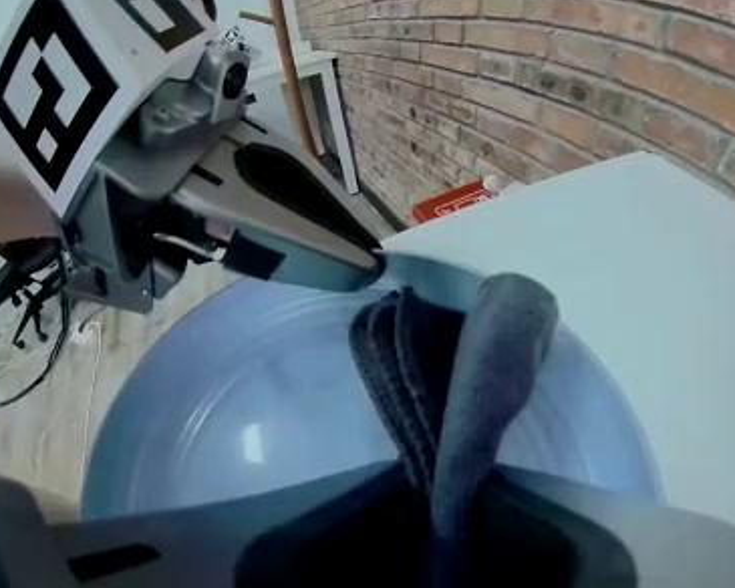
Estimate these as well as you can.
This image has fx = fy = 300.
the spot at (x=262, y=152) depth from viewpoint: 15.4 centimetres
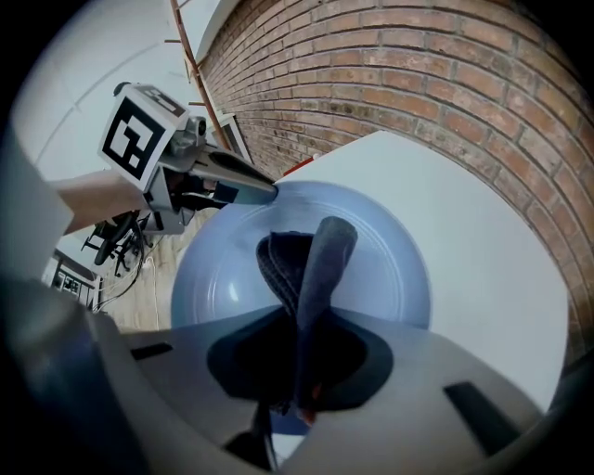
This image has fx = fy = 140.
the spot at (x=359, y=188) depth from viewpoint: 20.9 centimetres
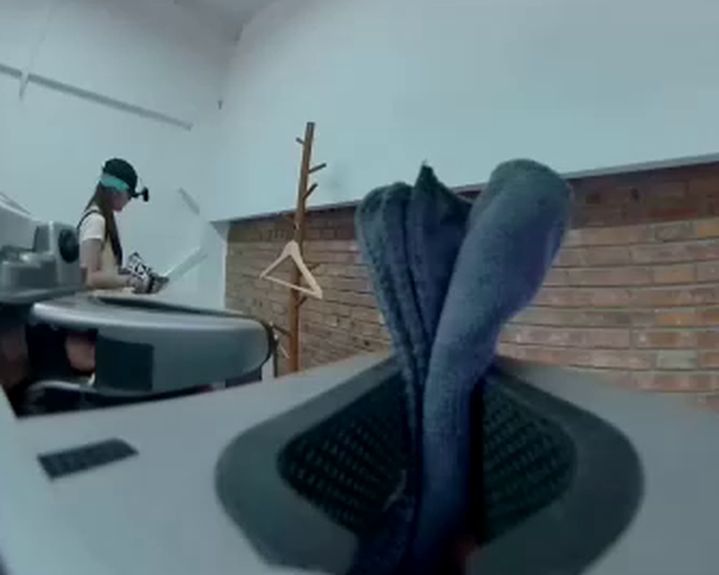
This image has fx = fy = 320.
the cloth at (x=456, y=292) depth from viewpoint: 9.8 centimetres
